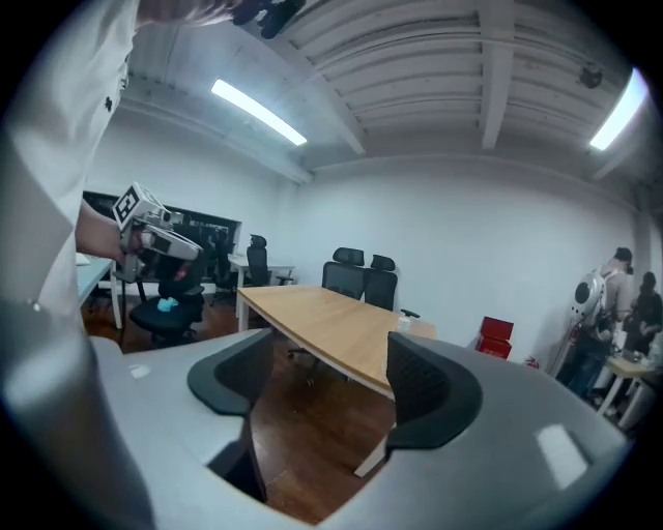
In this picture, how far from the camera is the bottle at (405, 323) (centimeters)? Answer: Approximately 33.9 cm.
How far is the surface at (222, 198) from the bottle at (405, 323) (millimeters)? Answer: About 2396 mm apart.
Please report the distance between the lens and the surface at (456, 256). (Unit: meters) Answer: I'd say 1.024 m.
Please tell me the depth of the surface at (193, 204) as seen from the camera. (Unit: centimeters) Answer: Depth: 147.9 cm.
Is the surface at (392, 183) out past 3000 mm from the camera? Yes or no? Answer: no
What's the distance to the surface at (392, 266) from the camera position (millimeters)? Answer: Approximately 1299 mm.
